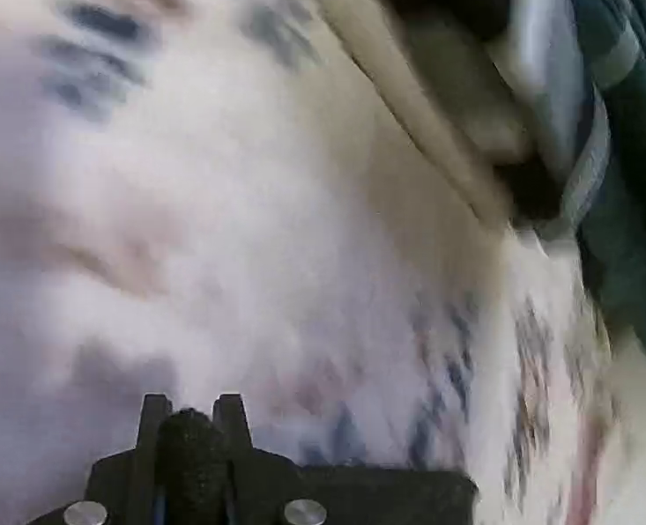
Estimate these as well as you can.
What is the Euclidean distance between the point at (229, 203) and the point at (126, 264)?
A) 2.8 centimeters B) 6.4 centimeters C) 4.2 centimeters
C)
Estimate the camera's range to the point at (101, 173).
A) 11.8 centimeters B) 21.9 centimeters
A)
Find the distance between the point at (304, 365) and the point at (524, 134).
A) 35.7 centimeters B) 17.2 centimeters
B)
